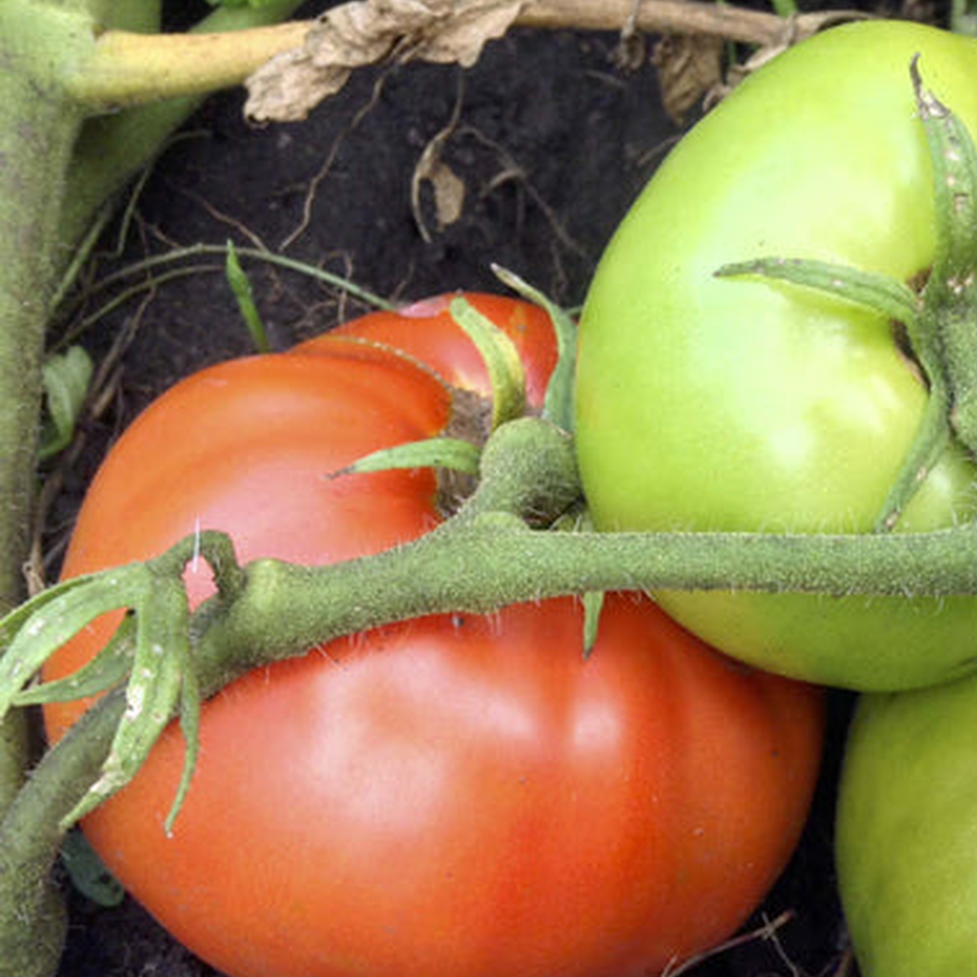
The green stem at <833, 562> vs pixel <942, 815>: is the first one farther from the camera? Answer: no
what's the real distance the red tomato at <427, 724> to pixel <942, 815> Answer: 6.4 centimeters
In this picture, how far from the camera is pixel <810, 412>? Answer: 27.1 centimeters
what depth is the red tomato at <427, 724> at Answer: 29.0 centimeters
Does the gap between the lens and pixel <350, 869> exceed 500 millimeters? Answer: no
